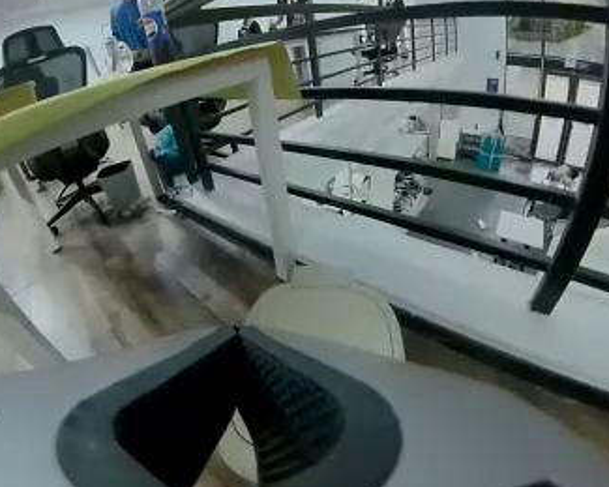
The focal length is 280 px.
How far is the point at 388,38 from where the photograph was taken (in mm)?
3164

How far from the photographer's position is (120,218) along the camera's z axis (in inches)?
56.59

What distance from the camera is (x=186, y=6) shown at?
734 millimetres

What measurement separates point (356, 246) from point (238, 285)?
0.436 meters

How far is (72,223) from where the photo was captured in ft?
4.635

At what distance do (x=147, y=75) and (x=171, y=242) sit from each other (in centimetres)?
98.6

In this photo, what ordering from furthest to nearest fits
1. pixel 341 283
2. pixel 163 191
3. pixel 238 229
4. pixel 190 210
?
pixel 163 191 > pixel 190 210 > pixel 238 229 > pixel 341 283

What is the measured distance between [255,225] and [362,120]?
73.37 inches

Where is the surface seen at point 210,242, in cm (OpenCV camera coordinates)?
(-41.3, 0.3, 121.4)

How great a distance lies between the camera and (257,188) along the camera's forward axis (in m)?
1.372

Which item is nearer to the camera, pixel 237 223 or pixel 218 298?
pixel 218 298

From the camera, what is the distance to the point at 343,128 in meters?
2.240

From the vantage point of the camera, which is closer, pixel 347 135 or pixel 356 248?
pixel 356 248

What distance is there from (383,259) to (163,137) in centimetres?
134.2

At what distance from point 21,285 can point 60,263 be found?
24.2 cm

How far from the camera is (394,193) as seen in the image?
3.877m

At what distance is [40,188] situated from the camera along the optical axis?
2.047 m

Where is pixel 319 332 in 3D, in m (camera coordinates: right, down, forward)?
(0.022, 0.122, 0.394)

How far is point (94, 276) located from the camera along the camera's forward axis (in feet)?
3.462

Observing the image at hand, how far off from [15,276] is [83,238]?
0.446m

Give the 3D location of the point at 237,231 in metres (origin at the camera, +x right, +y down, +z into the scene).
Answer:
(-0.275, -0.047, 1.141)

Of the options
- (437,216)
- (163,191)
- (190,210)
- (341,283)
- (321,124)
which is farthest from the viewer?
(437,216)

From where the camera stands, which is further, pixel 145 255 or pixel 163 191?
pixel 163 191
